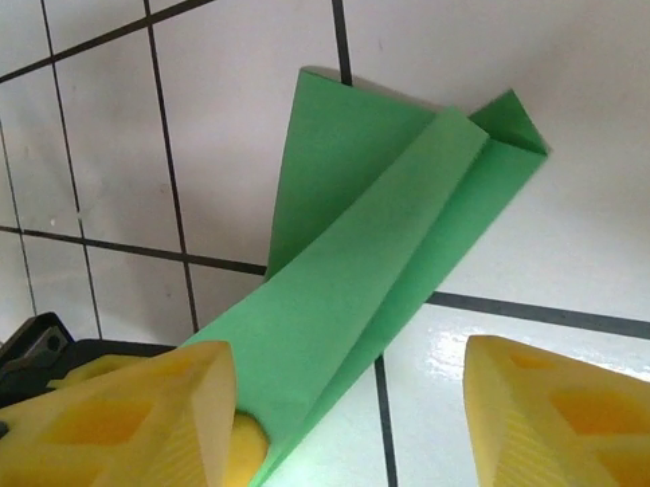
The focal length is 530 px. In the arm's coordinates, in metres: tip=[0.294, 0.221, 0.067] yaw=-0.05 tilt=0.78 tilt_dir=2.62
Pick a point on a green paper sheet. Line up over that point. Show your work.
Green paper sheet: at (391, 184)
Where the gripper would land: (491, 280)
Error right in the image ≈ -0.023 m
Error up in the image ≈ 0.024 m
Image right, in the arm's axes = (cos(yaw), sin(yaw)) = (cos(-0.05), sin(-0.05)) = (0.999, -0.050)
Image up, in the arm's axes = (-sin(yaw), cos(yaw)) = (0.050, 0.999)
Move = error right * image right + error up * image up = -0.023 * (0.999, -0.050) + 0.024 * (0.050, 0.999) = (-0.022, 0.025) m
Target = tip + move = (0.294, 0.221) + (-0.022, 0.025) = (0.272, 0.246) m
Distance to move = sqrt((-0.022)^2 + 0.025^2) = 0.033 m
Already lined up (within 0.02 m)? 0.033 >= 0.02, so no
